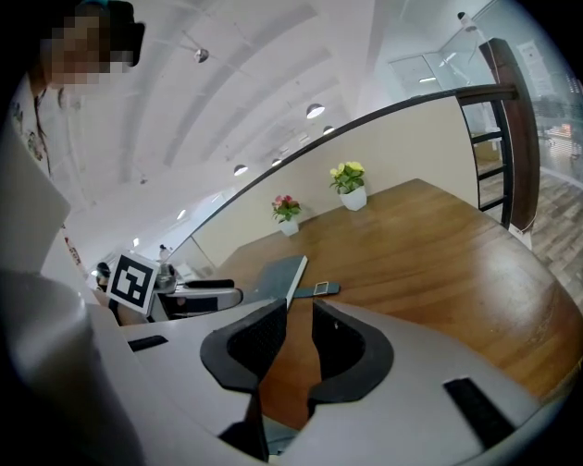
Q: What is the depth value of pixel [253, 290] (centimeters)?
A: Roughly 32.4 cm.
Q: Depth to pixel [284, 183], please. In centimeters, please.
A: It's 57.2 cm away.
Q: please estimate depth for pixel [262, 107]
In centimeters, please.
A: Approximately 323.1 cm.
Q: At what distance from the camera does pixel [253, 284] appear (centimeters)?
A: 36.8 cm, roughly.
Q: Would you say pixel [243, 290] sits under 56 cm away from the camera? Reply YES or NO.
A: YES
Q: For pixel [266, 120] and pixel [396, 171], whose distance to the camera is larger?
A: My answer is pixel [266, 120].
